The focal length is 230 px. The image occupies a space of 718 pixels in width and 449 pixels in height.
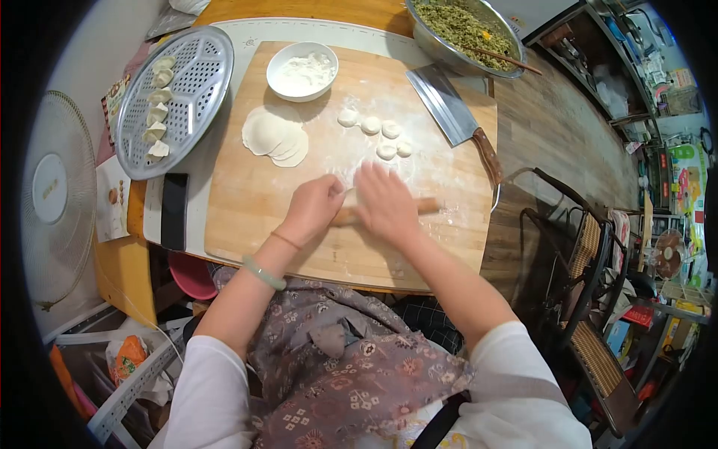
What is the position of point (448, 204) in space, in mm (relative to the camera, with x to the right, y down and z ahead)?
(154, -31, 452)

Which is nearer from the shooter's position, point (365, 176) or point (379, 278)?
point (365, 176)

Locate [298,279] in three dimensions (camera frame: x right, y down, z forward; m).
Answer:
(-0.142, 0.114, 0.413)

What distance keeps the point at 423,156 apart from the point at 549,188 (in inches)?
53.71

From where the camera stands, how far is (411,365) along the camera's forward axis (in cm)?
22.0

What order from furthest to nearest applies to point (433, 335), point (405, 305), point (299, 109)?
point (405, 305) > point (433, 335) > point (299, 109)

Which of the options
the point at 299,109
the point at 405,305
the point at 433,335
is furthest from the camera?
the point at 405,305

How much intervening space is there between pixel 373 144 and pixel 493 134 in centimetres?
29.8

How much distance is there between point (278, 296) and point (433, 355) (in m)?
0.320

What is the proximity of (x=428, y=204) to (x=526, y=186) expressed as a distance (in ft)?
3.627

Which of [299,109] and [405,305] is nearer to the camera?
[299,109]

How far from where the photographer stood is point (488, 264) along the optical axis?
112.6cm

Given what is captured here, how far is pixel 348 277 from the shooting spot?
0.424 meters

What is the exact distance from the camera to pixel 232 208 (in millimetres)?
371

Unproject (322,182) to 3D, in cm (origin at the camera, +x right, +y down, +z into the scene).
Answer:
(-7.6, -5.7, 34.1)

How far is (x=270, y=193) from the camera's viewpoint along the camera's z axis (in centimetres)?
38.5

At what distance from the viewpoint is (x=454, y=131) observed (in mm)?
443

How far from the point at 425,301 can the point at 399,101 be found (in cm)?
42.2

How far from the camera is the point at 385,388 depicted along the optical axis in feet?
0.576

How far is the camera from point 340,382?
0.195 meters

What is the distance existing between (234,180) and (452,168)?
431 mm

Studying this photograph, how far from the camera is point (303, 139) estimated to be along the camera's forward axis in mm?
386
